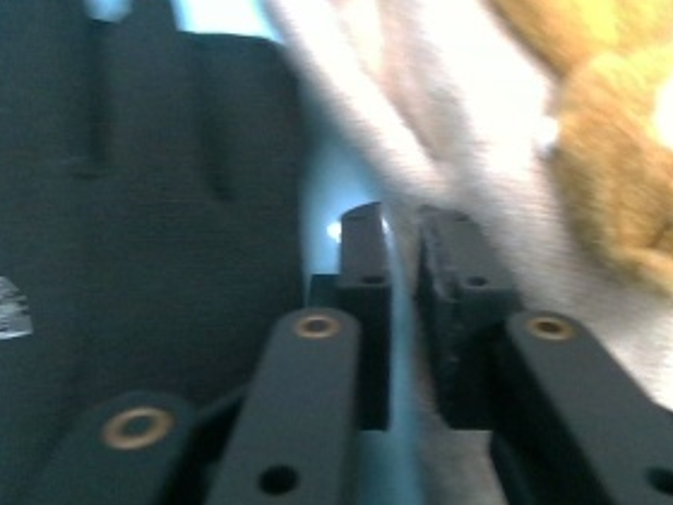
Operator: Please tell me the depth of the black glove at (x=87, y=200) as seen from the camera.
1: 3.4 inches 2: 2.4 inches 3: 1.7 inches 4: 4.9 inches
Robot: 4
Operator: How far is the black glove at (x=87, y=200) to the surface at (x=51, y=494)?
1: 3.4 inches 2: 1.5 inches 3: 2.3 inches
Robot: 1
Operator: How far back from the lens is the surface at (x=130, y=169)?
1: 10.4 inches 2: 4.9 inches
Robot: 2
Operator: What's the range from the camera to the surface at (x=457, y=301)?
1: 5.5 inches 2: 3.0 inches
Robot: 2
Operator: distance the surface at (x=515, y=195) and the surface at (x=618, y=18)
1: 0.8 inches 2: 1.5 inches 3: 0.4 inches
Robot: 2
